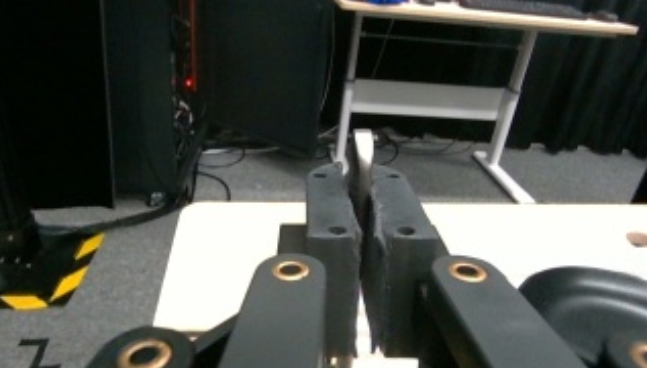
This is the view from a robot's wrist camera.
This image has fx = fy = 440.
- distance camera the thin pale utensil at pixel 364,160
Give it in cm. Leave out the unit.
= 9.9
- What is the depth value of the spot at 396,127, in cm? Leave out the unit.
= 229.8
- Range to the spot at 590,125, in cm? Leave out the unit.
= 237.5
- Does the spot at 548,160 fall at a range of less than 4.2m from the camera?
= Yes.
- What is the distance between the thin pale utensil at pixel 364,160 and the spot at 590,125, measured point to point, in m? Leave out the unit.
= 2.691
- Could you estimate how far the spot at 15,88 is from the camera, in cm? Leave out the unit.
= 108.7
